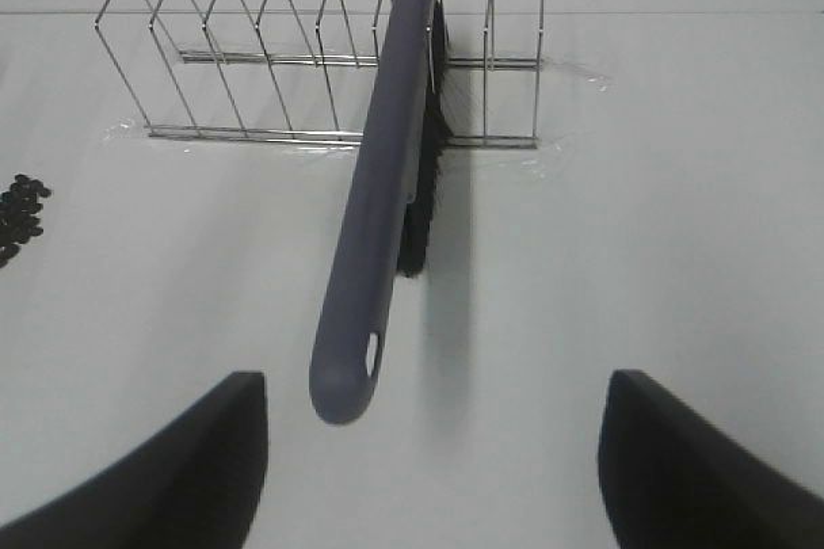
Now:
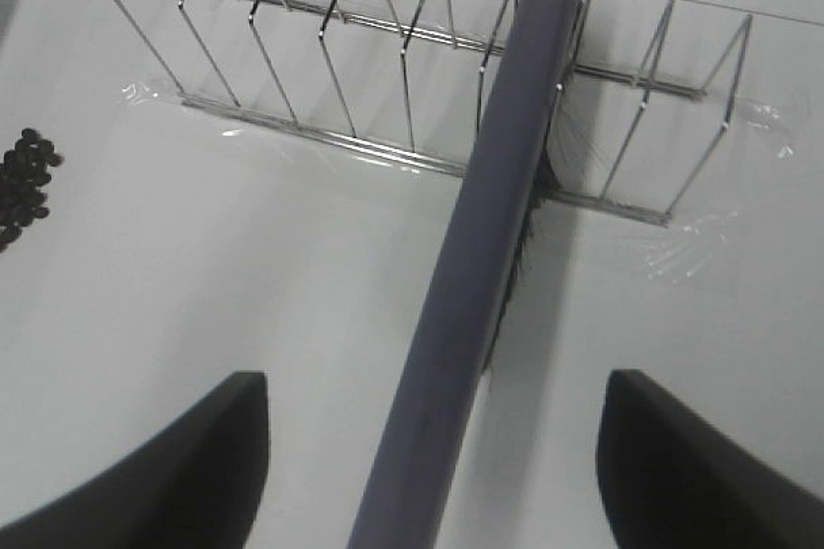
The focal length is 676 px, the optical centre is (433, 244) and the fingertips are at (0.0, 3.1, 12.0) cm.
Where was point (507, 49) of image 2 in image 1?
[390, 18]
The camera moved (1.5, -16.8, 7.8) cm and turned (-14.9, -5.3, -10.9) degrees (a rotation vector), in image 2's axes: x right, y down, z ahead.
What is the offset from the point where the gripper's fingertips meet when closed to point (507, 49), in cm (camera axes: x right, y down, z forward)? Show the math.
Match in image 1: (390, 18)
Lens distortion: small
With the camera's turn undone = (390, 18) rotated by (14.9, 5.3, 10.9) degrees = (519, -200)
Parallax in y = -200 - 49 = -249 px
Pixels from centre = -200 - 244 = -444 px
Depth = (focal length * move down - pixels from centre * move ahead) / parallax = (676 * (-16.8) - (-444) * 7.8) / (-249) = (-11356.8 - (-3463.2)) / (-249) = -7893.6 / (-249) = 31.7 cm
Right of the camera = (x - centre x) * depth / focal length = (507 - 433) * 31.7 / 676 = 3.5 cm
Down from the camera = (y - centre y) * depth / focal length = (49 - 244) * 31.7 / 676 = -9.1 cm
From the fingertips = (right, down, depth) - fingertips = (3.5, -9.1, 31.7) - (0.0, 3.1, 12.0) = (3.5, -12.2, 19.7) cm
Between the fingers? no
